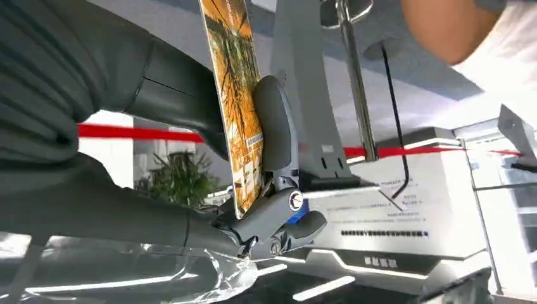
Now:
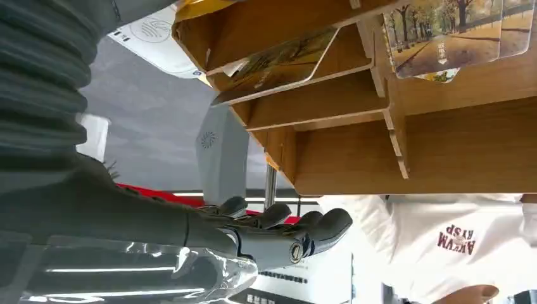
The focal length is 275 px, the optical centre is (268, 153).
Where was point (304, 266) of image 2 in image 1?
[418, 217]
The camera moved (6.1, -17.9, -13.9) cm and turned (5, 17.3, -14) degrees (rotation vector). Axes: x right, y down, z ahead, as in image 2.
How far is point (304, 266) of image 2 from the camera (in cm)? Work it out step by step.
Match in image 1: (418, 217)
Lens distortion: small
With the camera's turn undone = (418, 217) rotated by (-5, -17.3, 14) degrees = (306, 258)
Parallax in y = 258 - 266 = -8 px, too small to triangulate
Depth ≈ 505.8 cm
